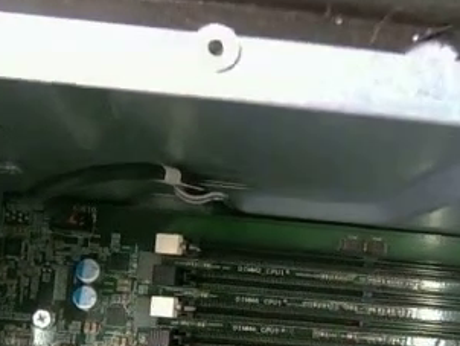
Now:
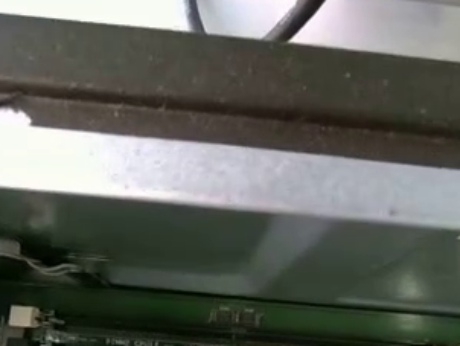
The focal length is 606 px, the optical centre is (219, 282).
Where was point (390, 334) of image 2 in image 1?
out of view
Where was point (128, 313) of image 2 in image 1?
[260, 241]
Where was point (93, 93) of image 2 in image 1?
out of view
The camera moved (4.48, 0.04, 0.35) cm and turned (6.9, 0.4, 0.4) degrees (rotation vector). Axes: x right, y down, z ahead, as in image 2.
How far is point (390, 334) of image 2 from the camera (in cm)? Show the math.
In image 1: out of view, so can't triangulate
Depth by eye ≈ 21.5 cm
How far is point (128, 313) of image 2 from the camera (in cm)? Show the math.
In image 1: (260, 241)
Lens distortion: small
Corrected for the turn = (260, 241) rotated by (-6.9, -0.4, -0.4) degrees = (256, 314)
Disparity in x = 256 − 128 = 128 px
Pixels from centre = 256 − 219 = 37 px
Depth = (focal length × move right − pixels from centre × move ahead) ÷ disparity = (606 × 4.48 − 37 × 0.35) ÷ 128 = (2714.88 − 12.95) ÷ 128 = 2701.93 ÷ 128 = 21.1 cm
